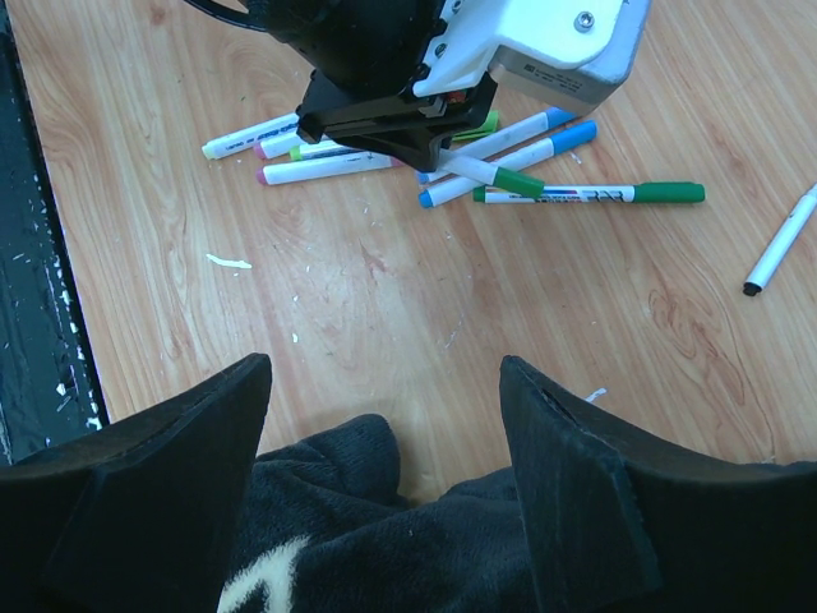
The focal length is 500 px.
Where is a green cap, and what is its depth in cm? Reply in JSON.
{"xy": [647, 192], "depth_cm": 30.7}
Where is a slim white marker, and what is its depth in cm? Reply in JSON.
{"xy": [781, 243], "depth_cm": 29.7}
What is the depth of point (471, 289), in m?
0.318
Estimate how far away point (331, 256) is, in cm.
33.1
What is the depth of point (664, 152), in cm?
32.0
